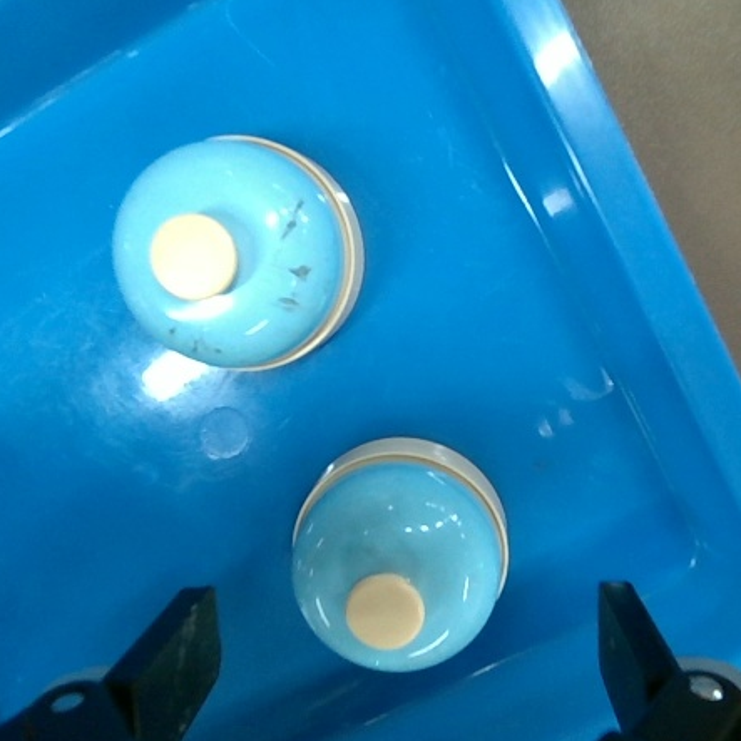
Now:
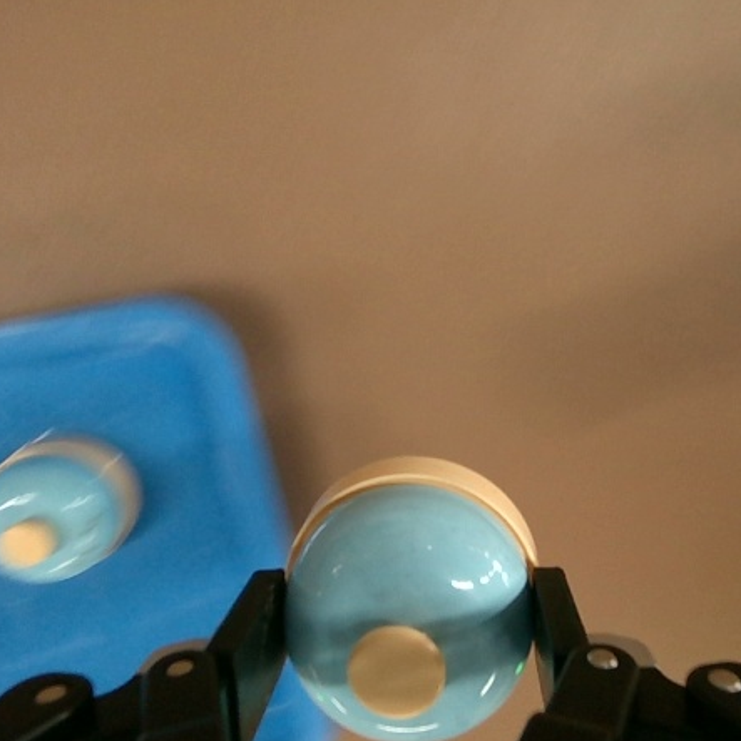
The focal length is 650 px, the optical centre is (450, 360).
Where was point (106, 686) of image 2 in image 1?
on the gripper
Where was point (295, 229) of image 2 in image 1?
out of view
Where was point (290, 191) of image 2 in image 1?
out of view
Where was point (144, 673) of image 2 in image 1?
on the gripper
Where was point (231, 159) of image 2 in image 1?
out of view
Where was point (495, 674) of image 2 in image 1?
moved
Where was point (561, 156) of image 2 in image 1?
out of view
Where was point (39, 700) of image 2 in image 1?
on the gripper
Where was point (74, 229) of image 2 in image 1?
out of view
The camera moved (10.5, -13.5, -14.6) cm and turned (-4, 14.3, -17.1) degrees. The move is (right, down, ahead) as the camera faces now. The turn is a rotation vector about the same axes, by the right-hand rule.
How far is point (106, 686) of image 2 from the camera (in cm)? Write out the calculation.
In image 1: it moves with the camera, so can't triangulate
Depth ≈ 34.3 cm
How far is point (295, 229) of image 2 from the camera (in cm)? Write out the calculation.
In image 1: out of view, so can't triangulate
Depth ≈ 30.3 cm
